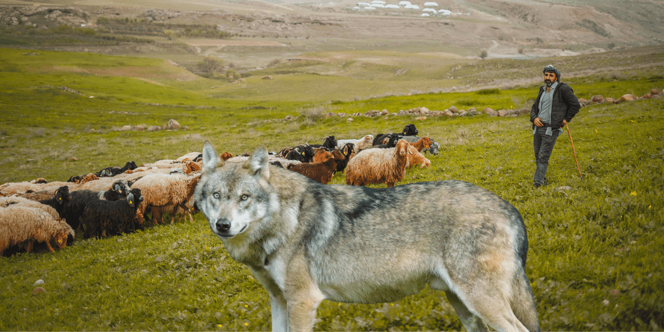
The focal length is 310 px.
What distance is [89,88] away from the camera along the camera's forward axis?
71.1m

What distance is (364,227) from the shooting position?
134 inches

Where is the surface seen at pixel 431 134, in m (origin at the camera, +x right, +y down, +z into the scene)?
(6.47, -2.04, 20.36)

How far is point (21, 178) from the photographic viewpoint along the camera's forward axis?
1953cm

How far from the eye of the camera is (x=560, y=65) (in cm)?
6309

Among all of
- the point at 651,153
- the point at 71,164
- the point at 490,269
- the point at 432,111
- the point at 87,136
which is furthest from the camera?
the point at 87,136

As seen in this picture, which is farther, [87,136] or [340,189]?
[87,136]

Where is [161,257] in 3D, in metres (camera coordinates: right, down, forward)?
(-4.15, 2.23, 7.61)

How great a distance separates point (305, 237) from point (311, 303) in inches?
27.1

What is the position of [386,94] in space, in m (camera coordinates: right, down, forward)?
(8.91, -11.79, 51.56)

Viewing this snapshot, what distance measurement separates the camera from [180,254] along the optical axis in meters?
7.60

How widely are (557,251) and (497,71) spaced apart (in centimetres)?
8506

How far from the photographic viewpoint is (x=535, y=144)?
8742 mm

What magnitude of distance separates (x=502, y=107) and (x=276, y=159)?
20.8 meters

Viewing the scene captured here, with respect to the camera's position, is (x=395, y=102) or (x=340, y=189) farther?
(x=395, y=102)

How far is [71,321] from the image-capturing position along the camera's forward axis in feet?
18.5

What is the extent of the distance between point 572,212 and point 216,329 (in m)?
6.92

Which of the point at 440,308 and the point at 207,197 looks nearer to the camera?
the point at 207,197

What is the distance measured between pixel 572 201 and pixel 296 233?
6.70 meters

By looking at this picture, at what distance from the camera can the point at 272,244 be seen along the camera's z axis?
3365mm

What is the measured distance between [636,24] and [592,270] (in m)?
83.6

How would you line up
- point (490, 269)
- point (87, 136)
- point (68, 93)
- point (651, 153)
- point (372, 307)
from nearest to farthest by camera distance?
point (490, 269), point (372, 307), point (651, 153), point (87, 136), point (68, 93)

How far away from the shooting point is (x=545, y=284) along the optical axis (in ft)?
14.5
